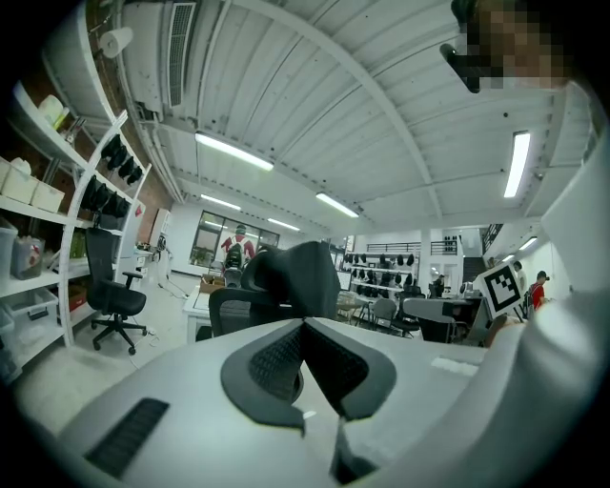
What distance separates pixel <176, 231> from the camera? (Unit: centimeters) 415 cm
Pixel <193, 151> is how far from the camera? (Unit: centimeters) 227 cm
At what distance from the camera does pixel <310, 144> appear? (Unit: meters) 1.96 m
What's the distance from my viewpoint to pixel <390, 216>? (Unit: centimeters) 368 cm
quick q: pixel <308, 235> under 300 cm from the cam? nope
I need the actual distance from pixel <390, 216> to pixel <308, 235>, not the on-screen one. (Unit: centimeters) 295 cm
